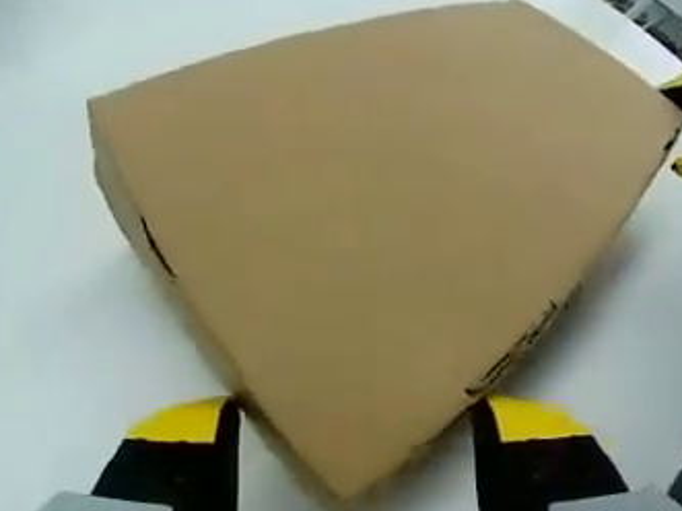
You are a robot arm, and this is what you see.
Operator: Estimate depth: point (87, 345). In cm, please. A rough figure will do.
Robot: 18 cm
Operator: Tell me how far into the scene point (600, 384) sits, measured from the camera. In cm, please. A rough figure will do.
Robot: 21 cm
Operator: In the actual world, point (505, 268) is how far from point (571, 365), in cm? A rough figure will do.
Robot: 13 cm
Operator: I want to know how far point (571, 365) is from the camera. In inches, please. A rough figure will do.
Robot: 8 in
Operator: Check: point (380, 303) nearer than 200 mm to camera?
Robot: yep
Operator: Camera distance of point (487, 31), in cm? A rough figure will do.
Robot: 21 cm
